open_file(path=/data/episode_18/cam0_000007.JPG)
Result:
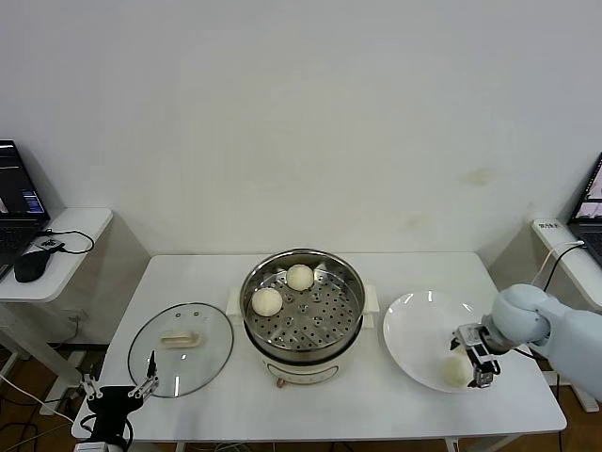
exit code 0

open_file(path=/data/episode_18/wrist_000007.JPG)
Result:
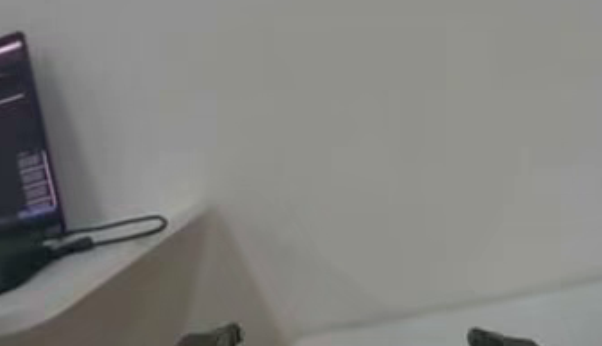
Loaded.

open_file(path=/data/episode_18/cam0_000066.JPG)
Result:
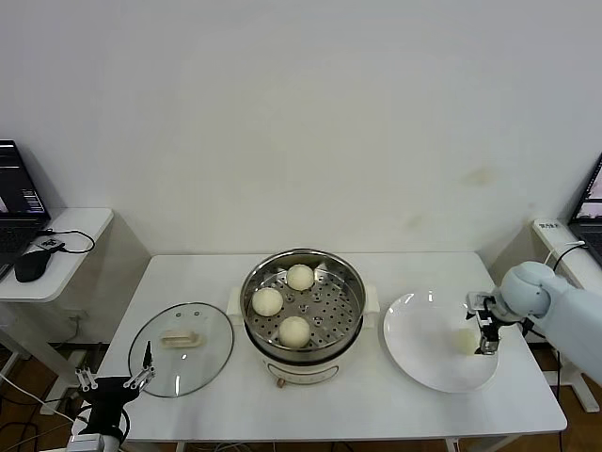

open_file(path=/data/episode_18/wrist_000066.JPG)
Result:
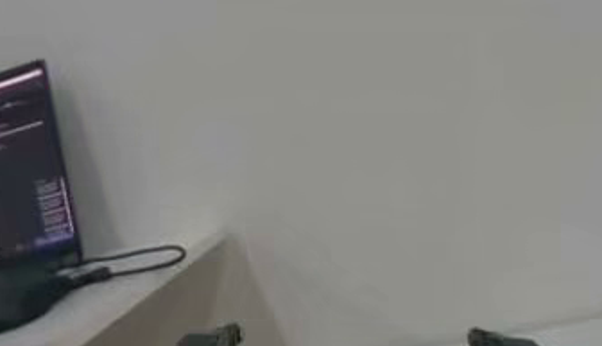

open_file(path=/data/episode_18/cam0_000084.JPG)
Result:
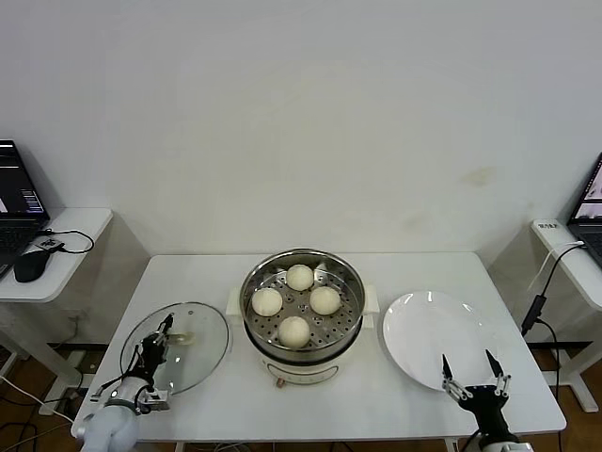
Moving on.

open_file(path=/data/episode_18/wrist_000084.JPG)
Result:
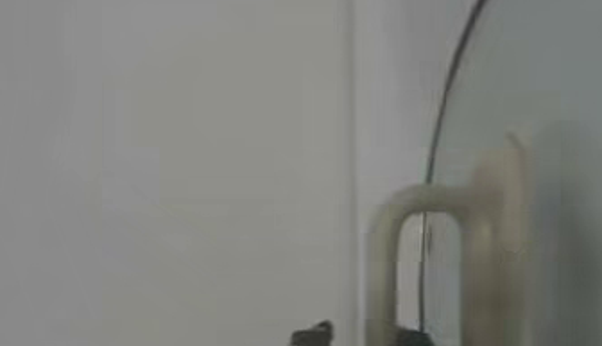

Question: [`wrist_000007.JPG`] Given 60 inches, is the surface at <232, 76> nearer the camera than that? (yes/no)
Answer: yes

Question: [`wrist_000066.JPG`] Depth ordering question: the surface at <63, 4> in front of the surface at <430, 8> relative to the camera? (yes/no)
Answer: no

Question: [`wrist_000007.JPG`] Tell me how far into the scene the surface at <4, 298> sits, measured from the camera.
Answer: 18.9 inches

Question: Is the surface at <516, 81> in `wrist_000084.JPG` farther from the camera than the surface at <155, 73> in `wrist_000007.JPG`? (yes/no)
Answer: no

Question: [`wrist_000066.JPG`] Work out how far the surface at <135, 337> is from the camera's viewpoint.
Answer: 31.8 inches

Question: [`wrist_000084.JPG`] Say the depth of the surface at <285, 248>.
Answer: 21.2 inches

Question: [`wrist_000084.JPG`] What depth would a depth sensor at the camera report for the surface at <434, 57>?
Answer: 13.2 inches

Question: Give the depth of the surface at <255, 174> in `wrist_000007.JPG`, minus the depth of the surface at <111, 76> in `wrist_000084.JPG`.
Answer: 8.2 inches

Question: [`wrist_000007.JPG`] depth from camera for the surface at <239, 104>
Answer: 28.6 inches

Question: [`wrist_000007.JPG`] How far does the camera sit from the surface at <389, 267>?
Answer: 28.2 inches

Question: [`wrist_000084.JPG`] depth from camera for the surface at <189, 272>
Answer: 21.0 inches

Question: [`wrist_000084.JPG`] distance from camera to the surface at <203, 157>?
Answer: 21.0 inches

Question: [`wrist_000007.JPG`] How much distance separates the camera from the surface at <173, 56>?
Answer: 29.0 inches

